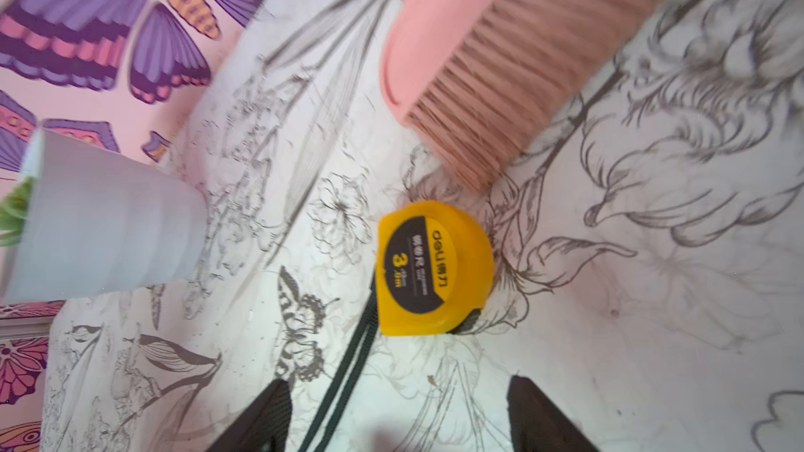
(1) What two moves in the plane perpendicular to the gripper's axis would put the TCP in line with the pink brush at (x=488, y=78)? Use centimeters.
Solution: To line the gripper up with the pink brush at (x=488, y=78) in its own frame, it should move 4.1cm right and 8.2cm up.
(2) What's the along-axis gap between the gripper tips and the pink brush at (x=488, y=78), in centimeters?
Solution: Along where the gripper points, the separation between its tips and the pink brush at (x=488, y=78) is 9.6cm.
